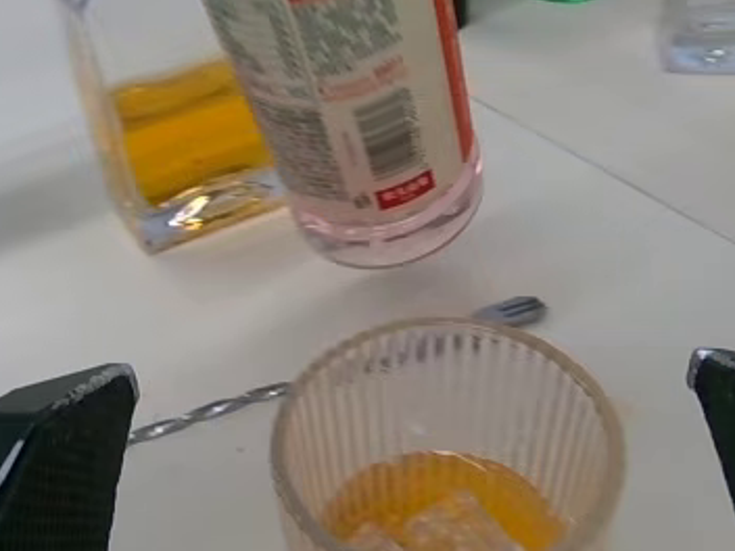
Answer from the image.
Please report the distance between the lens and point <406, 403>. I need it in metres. 0.195 metres
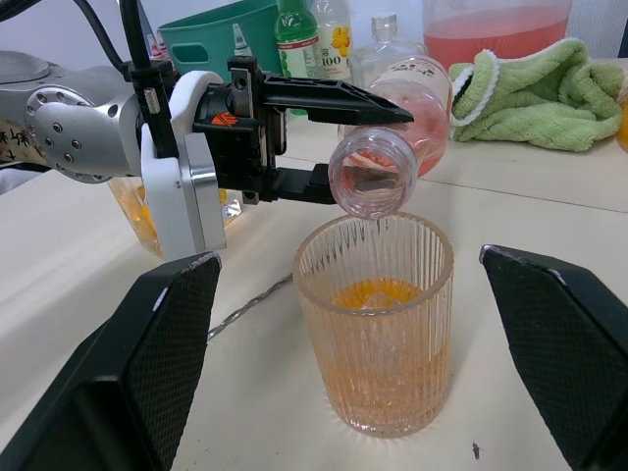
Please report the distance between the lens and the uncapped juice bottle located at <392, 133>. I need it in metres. 0.177 metres
